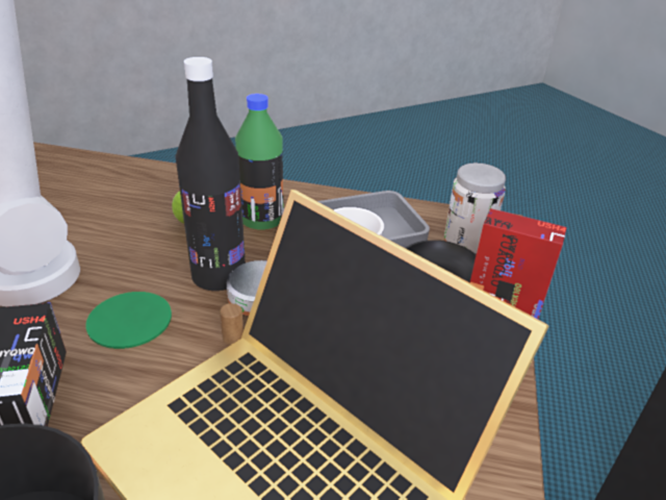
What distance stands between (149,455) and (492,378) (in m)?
0.338

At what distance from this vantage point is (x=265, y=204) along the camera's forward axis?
0.890m

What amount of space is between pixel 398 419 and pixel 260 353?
0.193 metres

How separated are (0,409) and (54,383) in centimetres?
9.1

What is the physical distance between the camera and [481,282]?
0.676 meters

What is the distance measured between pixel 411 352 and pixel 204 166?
12.85 inches

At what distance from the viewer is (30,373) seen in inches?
22.25

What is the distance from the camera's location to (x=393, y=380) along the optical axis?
1.869 ft

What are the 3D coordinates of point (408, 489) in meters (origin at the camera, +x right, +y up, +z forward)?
(0.072, -0.227, 0.543)

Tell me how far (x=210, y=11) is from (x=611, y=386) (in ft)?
7.585

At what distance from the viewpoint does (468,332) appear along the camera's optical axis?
0.521m

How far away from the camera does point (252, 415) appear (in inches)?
23.90

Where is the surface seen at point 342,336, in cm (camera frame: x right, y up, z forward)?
(1.1, -9.2, 60.7)

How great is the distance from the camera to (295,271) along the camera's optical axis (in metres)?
0.647

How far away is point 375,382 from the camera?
0.583m

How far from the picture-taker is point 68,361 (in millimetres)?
675

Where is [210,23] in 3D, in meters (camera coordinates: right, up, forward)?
(-0.579, 1.074, 2.736)
